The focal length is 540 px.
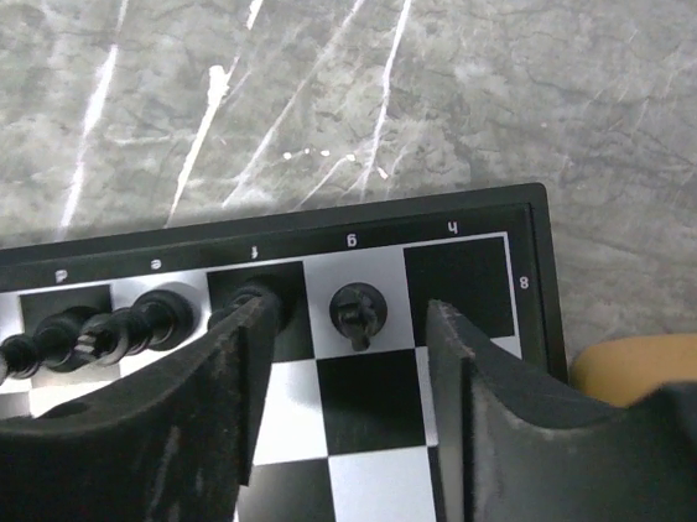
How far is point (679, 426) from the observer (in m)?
0.032

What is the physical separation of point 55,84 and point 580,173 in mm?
187

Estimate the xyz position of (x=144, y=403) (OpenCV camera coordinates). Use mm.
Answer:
(-29, 20, 77)

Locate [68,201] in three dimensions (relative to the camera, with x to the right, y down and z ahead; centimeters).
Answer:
(-9.9, -2.1, 19.4)

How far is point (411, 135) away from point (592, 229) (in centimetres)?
6.9

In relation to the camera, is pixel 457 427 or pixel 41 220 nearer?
pixel 457 427

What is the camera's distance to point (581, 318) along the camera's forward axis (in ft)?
0.592

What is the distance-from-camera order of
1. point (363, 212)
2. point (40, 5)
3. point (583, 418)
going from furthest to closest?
point (40, 5) > point (363, 212) > point (583, 418)

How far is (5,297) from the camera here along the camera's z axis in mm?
180

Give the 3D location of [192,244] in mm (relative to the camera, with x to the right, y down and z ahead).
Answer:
(-50, -5, 174)

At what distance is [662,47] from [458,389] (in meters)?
0.154

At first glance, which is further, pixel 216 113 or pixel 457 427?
pixel 216 113

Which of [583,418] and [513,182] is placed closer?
[583,418]

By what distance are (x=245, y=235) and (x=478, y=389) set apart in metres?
0.107

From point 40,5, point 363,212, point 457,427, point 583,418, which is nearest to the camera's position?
point 583,418

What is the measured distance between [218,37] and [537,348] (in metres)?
0.150

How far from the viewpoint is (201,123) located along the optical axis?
189 mm

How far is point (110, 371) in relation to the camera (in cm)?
17.8

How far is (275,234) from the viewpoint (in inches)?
6.74

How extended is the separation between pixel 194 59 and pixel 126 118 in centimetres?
3.2

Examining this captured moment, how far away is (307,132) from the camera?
0.186 meters

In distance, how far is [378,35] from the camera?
182 mm

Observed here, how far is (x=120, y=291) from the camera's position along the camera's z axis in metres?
0.176
